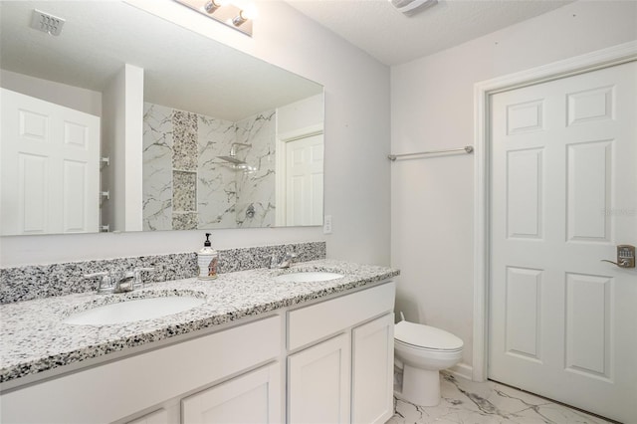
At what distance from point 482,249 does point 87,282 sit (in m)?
2.18

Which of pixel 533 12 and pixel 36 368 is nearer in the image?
pixel 36 368

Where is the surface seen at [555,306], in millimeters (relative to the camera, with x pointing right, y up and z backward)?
(1450, -574, -1927)

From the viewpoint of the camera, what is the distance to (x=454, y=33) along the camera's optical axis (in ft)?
6.83

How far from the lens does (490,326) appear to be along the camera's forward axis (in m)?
2.18

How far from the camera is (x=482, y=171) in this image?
2127mm

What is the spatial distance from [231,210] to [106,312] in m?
0.69

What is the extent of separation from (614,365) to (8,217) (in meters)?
2.85

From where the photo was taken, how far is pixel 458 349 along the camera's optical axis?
1767 millimetres

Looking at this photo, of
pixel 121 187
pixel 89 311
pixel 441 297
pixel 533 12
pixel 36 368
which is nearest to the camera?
pixel 36 368

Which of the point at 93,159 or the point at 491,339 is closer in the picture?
the point at 93,159

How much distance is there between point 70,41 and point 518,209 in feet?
8.08

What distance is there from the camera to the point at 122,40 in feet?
4.09

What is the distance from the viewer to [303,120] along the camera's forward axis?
6.31 feet

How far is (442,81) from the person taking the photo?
7.63 ft

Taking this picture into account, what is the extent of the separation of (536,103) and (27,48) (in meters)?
2.53

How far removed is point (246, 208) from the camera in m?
1.65

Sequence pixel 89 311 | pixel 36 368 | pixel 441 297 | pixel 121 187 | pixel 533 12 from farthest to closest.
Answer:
pixel 441 297
pixel 533 12
pixel 121 187
pixel 89 311
pixel 36 368

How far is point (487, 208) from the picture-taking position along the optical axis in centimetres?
216

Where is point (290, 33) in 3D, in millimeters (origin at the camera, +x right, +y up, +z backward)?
(-165, 1040, -1836)

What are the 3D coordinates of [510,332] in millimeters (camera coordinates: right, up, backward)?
(1276, -806, -2102)

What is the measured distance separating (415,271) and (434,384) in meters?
0.83

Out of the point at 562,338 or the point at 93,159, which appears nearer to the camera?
the point at 93,159
